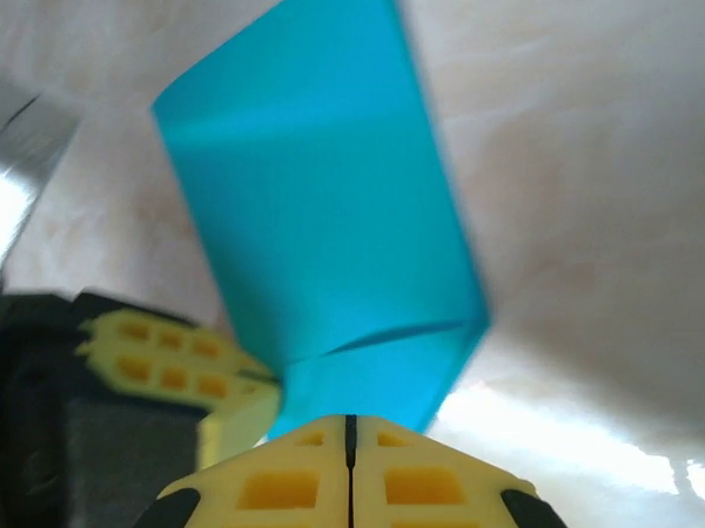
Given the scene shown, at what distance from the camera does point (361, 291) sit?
0.446 ft

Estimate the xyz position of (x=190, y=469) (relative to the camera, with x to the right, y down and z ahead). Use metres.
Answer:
(-0.046, 0.058, 0.129)

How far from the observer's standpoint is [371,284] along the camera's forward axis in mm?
134

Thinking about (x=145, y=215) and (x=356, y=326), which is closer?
(x=356, y=326)

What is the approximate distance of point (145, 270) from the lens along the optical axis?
20.4 cm

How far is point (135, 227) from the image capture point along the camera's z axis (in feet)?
0.666

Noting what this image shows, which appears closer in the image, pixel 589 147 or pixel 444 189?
pixel 589 147

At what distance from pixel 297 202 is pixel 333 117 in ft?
0.093

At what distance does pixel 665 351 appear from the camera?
0.307 ft

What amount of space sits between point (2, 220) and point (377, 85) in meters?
0.091

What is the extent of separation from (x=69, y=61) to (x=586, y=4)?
0.732 feet

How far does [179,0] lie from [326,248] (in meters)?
0.107

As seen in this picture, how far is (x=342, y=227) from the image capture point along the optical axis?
0.136m

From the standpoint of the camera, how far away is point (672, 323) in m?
0.092

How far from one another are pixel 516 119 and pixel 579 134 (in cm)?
1.4

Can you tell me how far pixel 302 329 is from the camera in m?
0.152

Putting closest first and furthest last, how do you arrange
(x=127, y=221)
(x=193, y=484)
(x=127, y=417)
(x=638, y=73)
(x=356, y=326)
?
(x=193, y=484)
(x=638, y=73)
(x=127, y=417)
(x=356, y=326)
(x=127, y=221)

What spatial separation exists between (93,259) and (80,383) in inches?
5.48

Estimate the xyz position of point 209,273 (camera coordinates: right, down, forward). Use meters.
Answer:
(-0.055, 0.004, 0.177)

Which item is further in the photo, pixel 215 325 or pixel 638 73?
pixel 215 325

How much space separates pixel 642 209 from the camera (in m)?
0.092

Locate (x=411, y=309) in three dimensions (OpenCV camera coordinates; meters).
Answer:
(0.016, 0.012, 0.127)

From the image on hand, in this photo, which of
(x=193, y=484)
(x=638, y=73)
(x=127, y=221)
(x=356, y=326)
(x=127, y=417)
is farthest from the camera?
(x=127, y=221)
